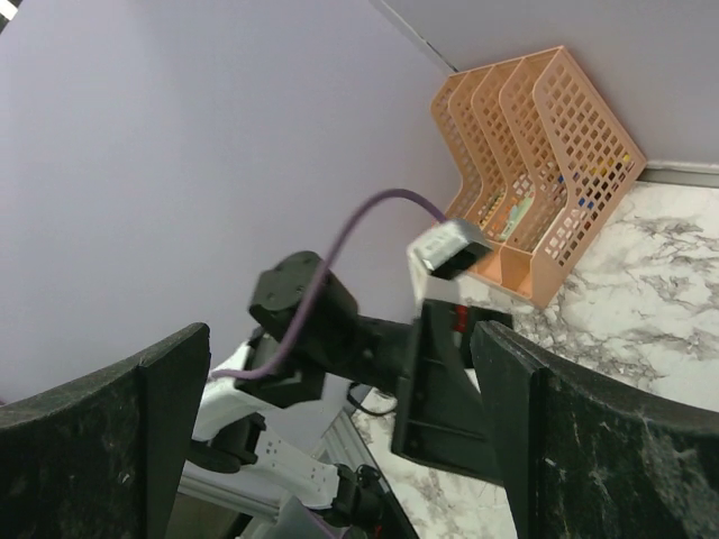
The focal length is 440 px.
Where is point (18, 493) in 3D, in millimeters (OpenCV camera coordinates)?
(-50, 32, 63)

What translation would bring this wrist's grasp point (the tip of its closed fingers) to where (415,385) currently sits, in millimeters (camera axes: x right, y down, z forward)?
(40, 52, 124)

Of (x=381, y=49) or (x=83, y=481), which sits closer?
(x=83, y=481)

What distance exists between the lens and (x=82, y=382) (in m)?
0.094

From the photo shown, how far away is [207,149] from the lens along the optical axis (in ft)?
2.681

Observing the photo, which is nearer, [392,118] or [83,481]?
[83,481]

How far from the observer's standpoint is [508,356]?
0.377 ft

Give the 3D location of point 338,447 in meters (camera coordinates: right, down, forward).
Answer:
(-0.052, 0.399, 1.001)

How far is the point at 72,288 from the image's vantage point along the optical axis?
801 mm

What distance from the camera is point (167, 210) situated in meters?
0.822

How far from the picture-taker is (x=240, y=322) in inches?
36.44

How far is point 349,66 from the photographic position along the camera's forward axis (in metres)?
0.865

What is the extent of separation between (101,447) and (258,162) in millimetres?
822

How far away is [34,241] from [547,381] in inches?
35.83

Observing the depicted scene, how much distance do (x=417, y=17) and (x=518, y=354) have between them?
89.0cm

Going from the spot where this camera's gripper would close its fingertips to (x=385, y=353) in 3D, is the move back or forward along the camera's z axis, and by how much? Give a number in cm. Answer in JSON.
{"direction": "forward", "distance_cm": 18.8}

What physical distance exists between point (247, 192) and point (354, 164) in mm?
226

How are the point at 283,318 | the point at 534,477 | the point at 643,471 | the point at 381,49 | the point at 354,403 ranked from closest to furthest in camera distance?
the point at 643,471 → the point at 534,477 → the point at 283,318 → the point at 381,49 → the point at 354,403

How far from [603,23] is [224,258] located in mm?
731

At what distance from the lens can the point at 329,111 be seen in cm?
87.4

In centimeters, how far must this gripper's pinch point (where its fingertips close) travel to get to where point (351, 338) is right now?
20.1

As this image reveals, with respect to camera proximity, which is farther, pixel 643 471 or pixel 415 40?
pixel 415 40

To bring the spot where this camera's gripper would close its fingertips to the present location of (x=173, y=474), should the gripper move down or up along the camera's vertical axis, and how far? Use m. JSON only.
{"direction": "down", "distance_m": 0.036}

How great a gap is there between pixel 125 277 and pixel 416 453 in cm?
74.0

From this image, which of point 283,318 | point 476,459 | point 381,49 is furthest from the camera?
point 381,49

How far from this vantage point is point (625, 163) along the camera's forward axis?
74.8 centimetres

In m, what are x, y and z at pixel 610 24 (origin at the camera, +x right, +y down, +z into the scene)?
(0.324, -0.322, 0.568)
